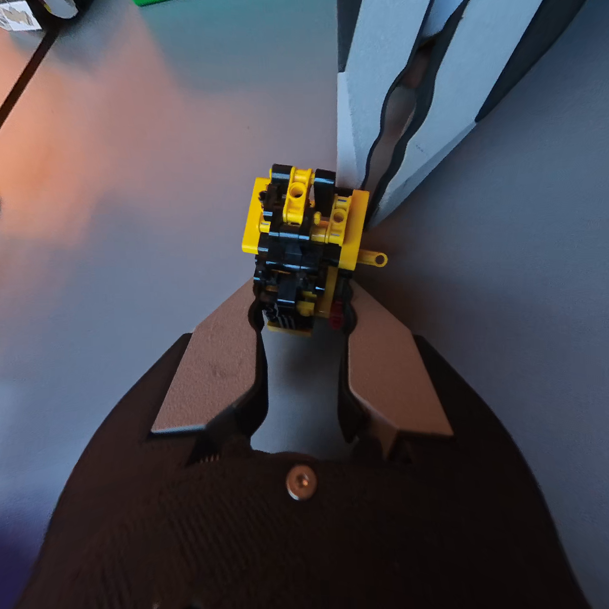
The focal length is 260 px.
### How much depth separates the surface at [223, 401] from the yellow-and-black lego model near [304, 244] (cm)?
4

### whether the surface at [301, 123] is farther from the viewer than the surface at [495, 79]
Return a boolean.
true

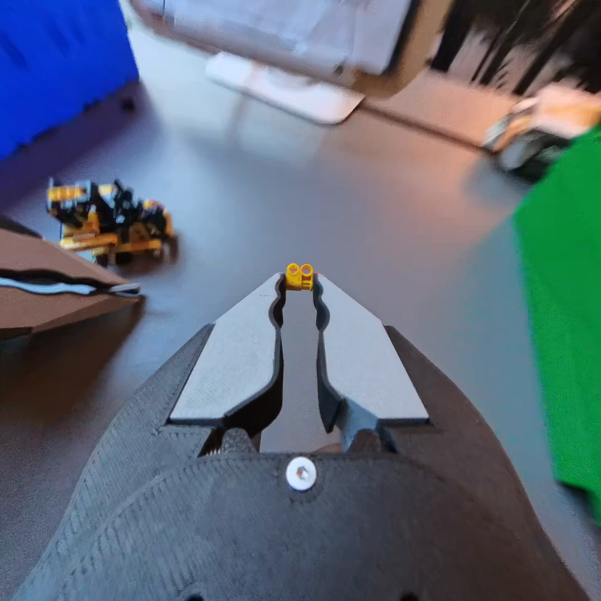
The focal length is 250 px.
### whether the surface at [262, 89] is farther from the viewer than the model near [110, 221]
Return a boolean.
true

